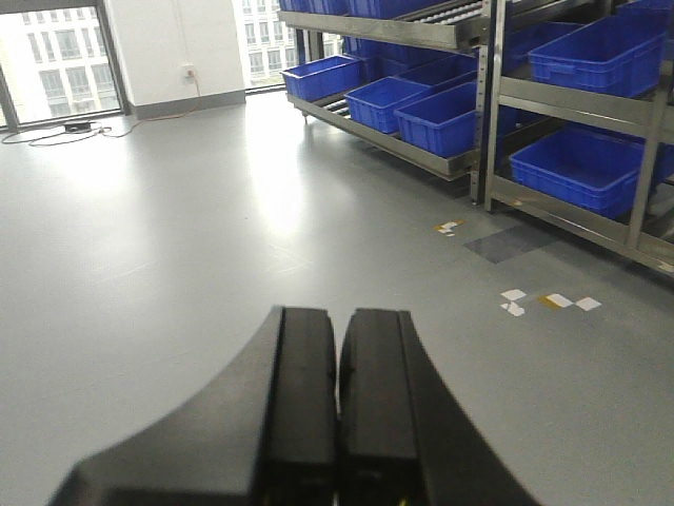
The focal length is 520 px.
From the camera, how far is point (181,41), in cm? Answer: 376.9
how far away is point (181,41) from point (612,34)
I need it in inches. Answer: 113.2
